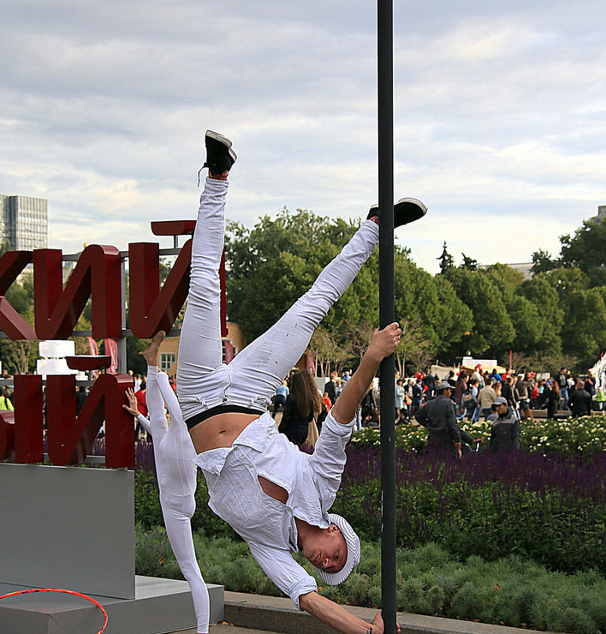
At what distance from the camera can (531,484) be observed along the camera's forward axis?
9.08m

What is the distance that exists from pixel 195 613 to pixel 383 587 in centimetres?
417

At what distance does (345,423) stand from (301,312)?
731 mm

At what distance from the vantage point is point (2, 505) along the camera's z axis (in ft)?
26.5

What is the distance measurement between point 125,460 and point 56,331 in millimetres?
1253

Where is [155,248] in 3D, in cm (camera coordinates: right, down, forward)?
(-119, -56, 749)

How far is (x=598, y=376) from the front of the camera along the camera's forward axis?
4303 cm

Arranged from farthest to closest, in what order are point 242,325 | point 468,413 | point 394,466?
point 242,325 → point 468,413 → point 394,466

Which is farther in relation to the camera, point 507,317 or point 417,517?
point 507,317

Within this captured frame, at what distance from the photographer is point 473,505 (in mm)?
8734

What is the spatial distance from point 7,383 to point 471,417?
20480 mm

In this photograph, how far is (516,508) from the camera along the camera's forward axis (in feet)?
27.5

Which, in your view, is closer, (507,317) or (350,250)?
(350,250)

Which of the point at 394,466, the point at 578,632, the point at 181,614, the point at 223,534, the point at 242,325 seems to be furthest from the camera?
the point at 242,325

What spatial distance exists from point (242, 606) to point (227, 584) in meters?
0.72

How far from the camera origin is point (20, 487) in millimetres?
7969

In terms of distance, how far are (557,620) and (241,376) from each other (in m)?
3.43

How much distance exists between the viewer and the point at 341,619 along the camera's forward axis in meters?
3.97

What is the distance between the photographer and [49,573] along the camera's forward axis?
25.4ft

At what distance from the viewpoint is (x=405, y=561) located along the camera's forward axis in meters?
8.19

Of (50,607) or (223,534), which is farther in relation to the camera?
(223,534)

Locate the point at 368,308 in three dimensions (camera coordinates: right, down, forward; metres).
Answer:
(4.04, -0.55, 57.32)

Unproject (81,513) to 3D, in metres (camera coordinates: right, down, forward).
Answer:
(-1.81, 1.61, 7.59)
